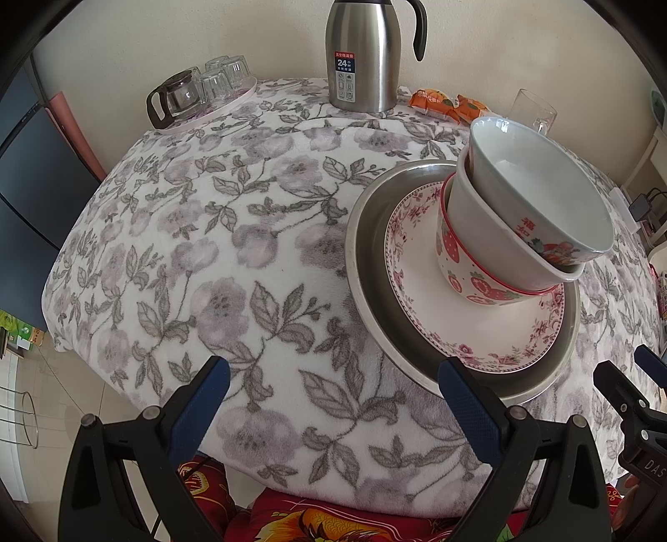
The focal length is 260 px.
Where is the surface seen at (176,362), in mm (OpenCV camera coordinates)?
(-157, 76, 214)

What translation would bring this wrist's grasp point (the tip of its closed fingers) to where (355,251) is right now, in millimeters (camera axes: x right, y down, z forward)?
(17, -60, 52)

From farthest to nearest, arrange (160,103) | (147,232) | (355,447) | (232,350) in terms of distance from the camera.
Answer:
(160,103) > (147,232) > (232,350) > (355,447)

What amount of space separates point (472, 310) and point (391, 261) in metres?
0.080

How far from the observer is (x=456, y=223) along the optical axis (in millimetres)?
138

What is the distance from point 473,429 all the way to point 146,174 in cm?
54.6

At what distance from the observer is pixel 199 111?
1.315 ft

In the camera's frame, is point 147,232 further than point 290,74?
No

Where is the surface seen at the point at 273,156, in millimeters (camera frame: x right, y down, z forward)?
(-82, -181, 315)

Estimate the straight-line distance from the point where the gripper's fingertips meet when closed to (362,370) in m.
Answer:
0.087

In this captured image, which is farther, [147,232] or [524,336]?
[147,232]

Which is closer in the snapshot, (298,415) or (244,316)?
(298,415)

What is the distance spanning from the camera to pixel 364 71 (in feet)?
0.973

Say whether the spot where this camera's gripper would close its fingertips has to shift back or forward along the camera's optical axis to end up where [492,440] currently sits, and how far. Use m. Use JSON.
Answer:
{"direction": "back", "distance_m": 0.074}

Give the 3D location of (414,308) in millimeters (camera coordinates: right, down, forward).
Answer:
(61, 16, 182)

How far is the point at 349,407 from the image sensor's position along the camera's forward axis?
0.194 metres

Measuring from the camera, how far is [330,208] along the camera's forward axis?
0.278 m

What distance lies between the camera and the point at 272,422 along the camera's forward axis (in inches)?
7.50

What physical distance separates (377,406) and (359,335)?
0.063 meters

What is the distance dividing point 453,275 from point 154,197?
0.416m

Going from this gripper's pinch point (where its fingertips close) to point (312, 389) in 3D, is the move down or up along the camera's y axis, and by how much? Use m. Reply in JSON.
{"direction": "down", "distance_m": 0.051}

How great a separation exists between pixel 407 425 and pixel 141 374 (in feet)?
0.887

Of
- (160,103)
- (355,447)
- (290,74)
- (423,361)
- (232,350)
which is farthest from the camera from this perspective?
(290,74)

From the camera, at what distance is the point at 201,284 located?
0.247 meters

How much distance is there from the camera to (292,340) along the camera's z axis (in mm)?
220

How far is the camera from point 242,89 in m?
0.421

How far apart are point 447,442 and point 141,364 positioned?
31.3 centimetres
